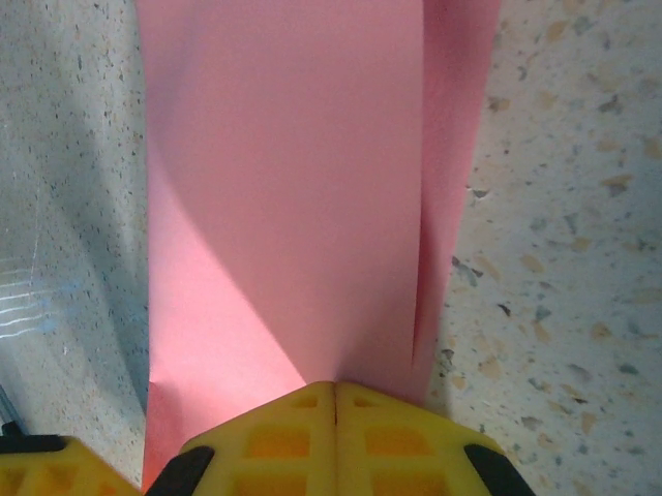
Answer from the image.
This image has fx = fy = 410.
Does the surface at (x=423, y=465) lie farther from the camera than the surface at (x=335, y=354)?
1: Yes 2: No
2: No

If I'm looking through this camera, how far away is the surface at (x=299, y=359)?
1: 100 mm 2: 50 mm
1: 100 mm

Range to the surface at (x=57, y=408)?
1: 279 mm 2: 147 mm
1: 279 mm

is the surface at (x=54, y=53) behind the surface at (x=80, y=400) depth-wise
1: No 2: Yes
1: No

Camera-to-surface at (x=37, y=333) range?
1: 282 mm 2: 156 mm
1: 282 mm

